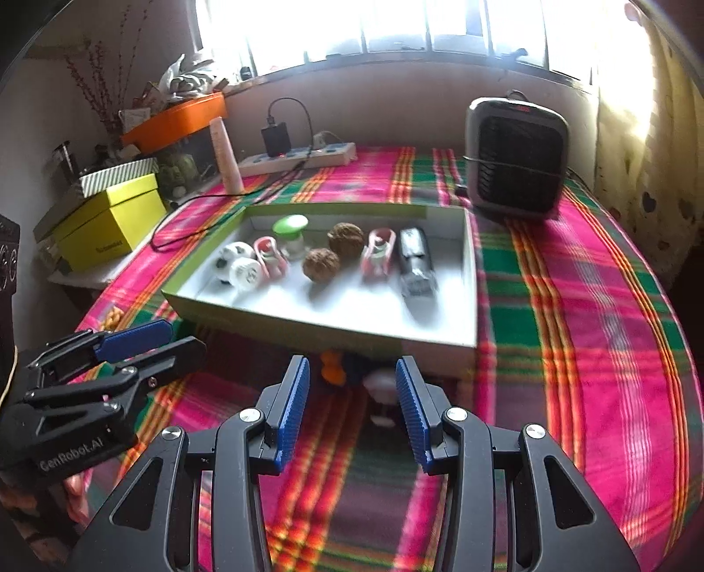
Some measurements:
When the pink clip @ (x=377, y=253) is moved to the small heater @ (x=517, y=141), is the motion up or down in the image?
up
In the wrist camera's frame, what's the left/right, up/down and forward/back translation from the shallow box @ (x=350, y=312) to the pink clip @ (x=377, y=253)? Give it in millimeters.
right 22 / up 47 / forward 21
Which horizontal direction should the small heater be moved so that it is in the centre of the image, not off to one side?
left
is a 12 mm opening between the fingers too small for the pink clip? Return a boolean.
True
